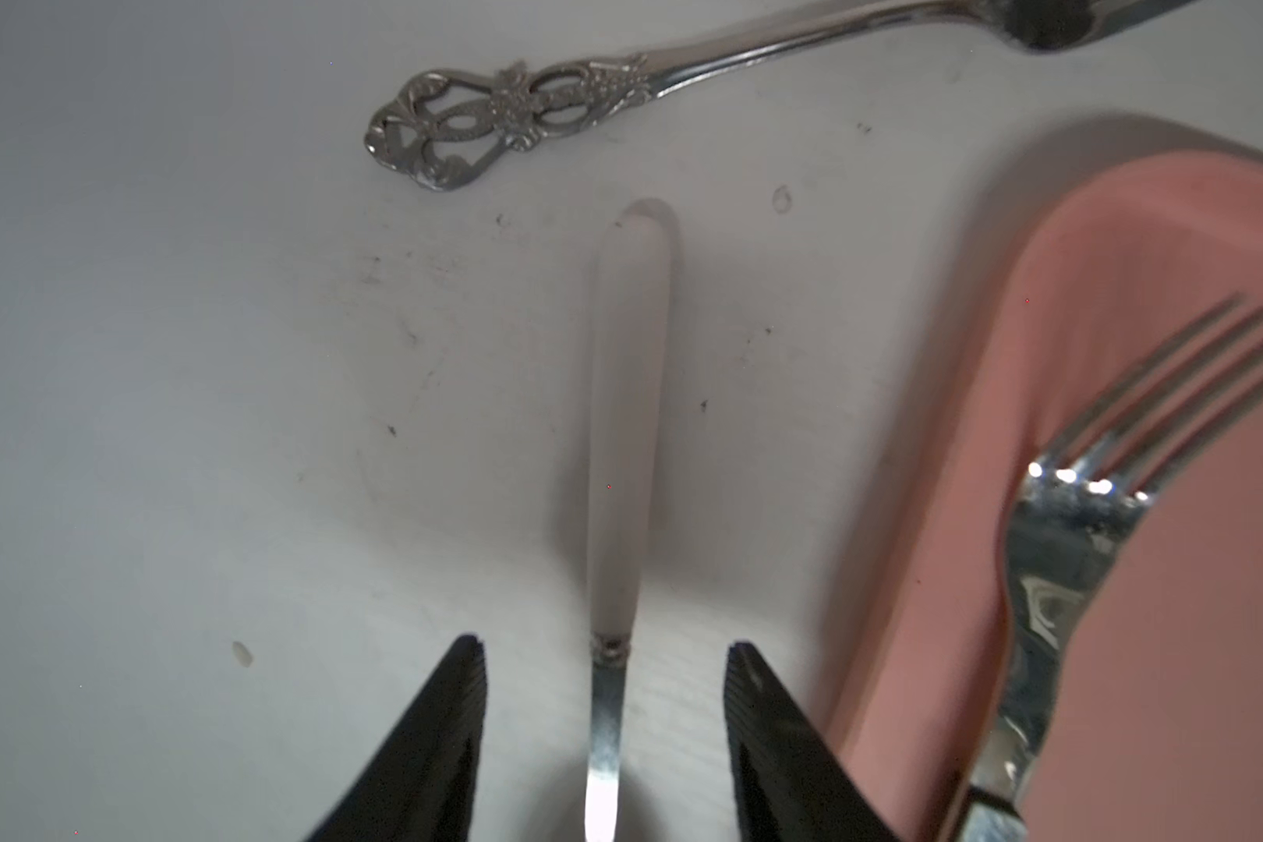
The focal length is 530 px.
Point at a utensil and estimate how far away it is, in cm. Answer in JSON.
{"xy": [630, 317], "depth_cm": 11.8}
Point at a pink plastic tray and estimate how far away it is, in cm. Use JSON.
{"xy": [1207, 739], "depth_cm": 11.3}
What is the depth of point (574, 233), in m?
0.12
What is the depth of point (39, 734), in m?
0.13
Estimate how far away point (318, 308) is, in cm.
12.6
